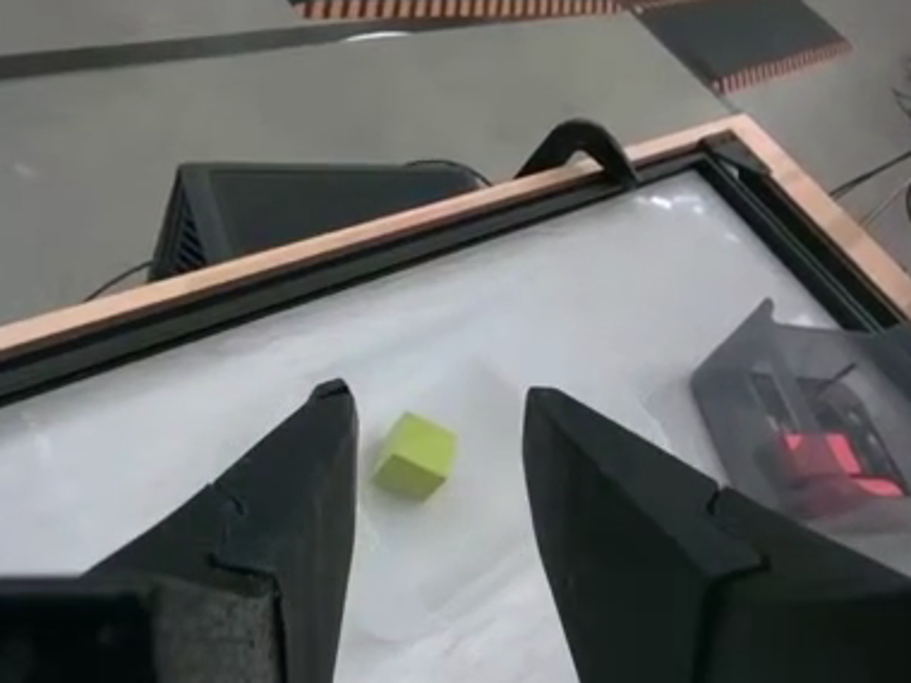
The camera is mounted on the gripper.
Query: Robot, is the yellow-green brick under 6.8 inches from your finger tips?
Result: No.
